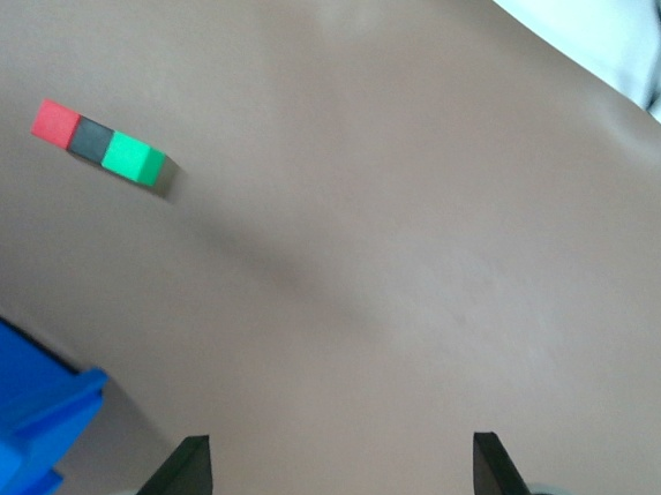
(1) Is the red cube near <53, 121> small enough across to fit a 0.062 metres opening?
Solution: yes
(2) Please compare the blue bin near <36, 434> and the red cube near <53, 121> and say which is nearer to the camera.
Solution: Of the blue bin near <36, 434> and the red cube near <53, 121>, nearest the camera position is the blue bin.
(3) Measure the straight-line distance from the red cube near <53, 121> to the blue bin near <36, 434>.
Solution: The red cube near <53, 121> and the blue bin near <36, 434> are 27.8 centimetres apart.
